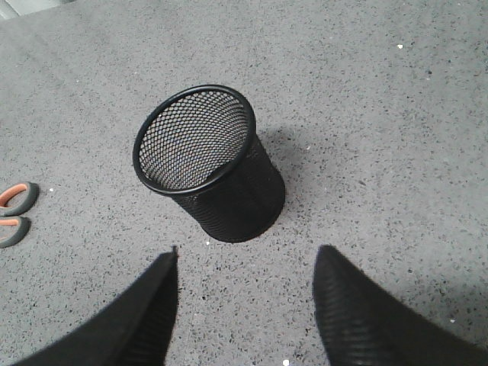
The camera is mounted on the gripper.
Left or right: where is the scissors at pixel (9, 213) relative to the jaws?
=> left
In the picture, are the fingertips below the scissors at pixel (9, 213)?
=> yes
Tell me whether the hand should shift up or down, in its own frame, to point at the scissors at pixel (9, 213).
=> down
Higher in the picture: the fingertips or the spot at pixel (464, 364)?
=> the fingertips
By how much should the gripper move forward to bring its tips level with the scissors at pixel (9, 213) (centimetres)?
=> approximately 28.0 cm
